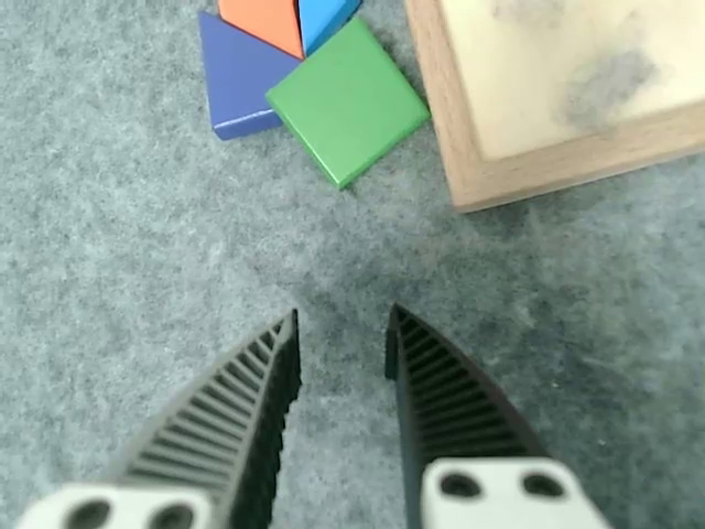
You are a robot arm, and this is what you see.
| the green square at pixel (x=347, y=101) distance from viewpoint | 14.3 cm. |
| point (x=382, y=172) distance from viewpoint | 14.9 cm. |
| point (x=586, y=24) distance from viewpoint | 13.7 cm. |
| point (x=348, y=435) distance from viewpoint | 14.2 cm. |
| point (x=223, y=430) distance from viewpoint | 8.9 cm. |
